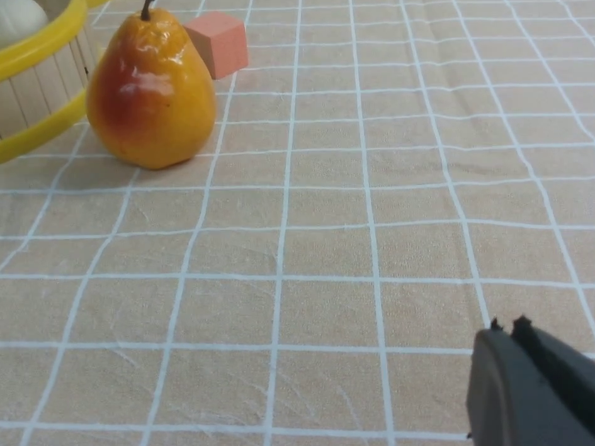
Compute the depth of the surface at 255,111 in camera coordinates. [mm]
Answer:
About 410 millimeters.
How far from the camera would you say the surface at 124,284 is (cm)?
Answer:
About 28.6 centimeters.
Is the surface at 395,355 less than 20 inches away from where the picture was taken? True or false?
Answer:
True.
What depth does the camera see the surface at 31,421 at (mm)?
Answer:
About 233 millimeters.
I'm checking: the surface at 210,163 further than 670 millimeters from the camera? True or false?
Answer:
False.
